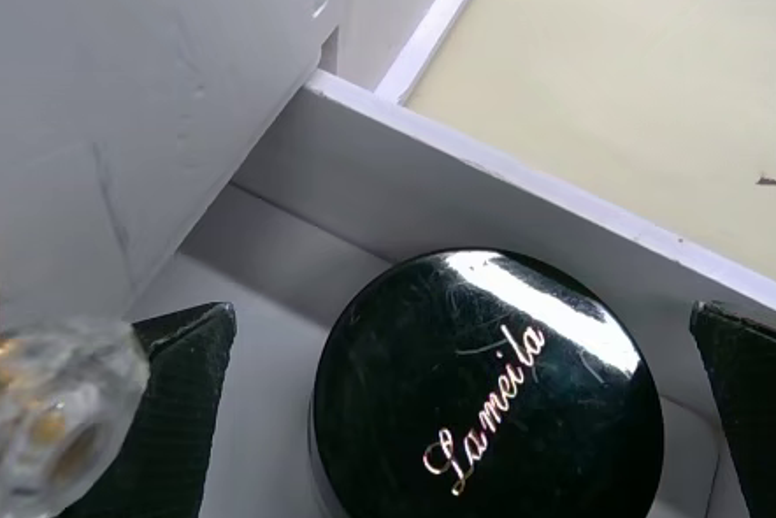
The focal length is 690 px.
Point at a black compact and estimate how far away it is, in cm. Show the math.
Pixel: (485, 429)
Edge pixels: (311, 424), (662, 424)
Size in the image = 662 - 311 = 351 px
Physical size ≈ 4.6 cm
Distance from the camera = focal length × physical size / size in the image = 690 × 4.6 / 351 = 9.0 cm
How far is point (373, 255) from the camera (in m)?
0.14
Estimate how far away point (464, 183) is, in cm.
11.3
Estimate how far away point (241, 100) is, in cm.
9.1
